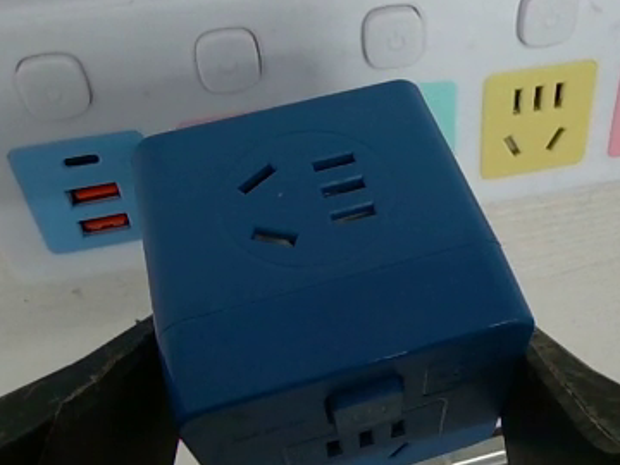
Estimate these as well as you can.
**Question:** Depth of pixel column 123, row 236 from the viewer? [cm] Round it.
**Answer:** 20 centimetres

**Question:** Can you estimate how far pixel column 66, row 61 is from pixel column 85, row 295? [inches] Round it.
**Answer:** 4 inches

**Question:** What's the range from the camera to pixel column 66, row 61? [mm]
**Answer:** 165 millimetres

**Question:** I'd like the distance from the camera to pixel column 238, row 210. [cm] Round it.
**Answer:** 12 centimetres

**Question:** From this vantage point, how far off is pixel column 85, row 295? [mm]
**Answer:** 244 millimetres

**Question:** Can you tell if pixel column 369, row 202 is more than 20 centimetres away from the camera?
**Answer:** No

